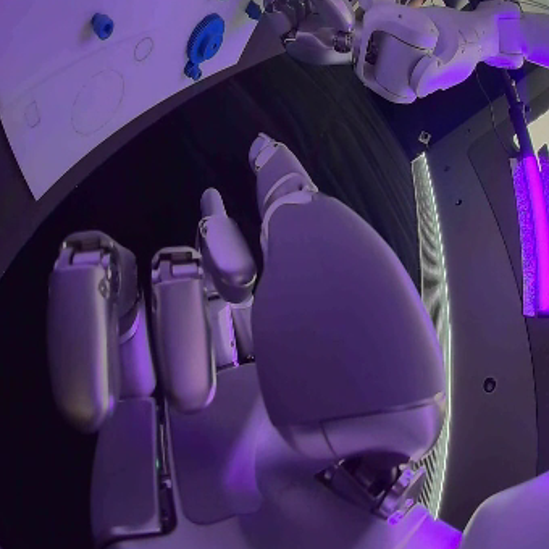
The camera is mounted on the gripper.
The surface at (451,125) is at a depth of 188.9 cm.
The z-distance from the camera to the surface at (302,78) is 106.1 cm.
From the surface at (448,252) to the surface at (126,113) it is 190.5 cm.
Looking through the camera, the surface at (131,79) is about 16.0 cm away.
The depth of the surface at (456,309) is 112.1 cm.
The depth of the surface at (448,252) is 135.5 cm.
The distance between the lens and the surface at (247,16) is 24.0 cm.
Relative to the camera, the surface at (126,113) sits at a depth of 19.0 cm.
